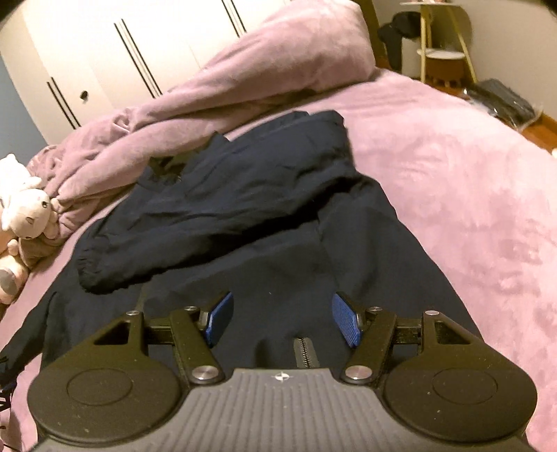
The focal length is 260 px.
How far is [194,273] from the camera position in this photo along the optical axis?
0.248 m

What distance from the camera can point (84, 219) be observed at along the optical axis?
0.607 m

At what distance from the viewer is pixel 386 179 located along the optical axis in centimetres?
27.4

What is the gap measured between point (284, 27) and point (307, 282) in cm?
53.8

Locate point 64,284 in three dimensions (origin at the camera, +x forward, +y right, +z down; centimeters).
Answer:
(32.9, -38.5, 8.5)

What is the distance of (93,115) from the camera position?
1561mm

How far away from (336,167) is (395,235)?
0.325ft

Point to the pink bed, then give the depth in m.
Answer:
[452, 195], 0.222 m

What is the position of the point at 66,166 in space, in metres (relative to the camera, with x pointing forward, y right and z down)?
(0.577, -0.679, -0.217)

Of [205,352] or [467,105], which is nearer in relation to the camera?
[205,352]

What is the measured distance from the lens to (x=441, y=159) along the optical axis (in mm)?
262

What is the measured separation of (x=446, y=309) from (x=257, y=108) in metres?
0.548

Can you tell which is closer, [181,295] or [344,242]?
[344,242]

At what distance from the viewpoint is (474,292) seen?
0.505 ft

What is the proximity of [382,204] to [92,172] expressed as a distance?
2.273ft

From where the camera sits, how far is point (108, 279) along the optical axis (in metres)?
0.276

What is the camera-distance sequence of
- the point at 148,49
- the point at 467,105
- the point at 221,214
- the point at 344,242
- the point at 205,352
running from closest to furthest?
the point at 205,352 < the point at 344,242 < the point at 221,214 < the point at 467,105 < the point at 148,49

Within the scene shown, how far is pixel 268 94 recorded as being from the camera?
512 millimetres
